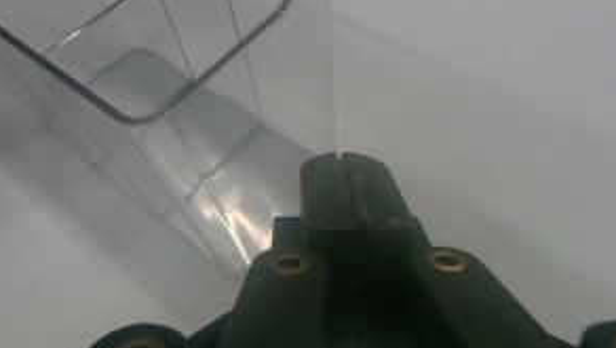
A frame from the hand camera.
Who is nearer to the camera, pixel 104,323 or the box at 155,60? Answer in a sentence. Between pixel 104,323 and the box at 155,60, the lens is nearest to pixel 104,323.
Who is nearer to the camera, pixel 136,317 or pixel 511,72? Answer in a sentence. Between pixel 136,317 and pixel 511,72, the lens is nearest to pixel 136,317.
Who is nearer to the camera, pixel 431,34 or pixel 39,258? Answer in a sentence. Between pixel 431,34 and pixel 39,258, the lens is nearest to pixel 39,258.
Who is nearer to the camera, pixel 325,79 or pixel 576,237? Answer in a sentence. Between pixel 325,79 and pixel 576,237, the lens is nearest to pixel 576,237.
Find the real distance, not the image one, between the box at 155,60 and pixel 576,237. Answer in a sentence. Between the box at 155,60 and pixel 576,237, the distance is 19.6 cm.
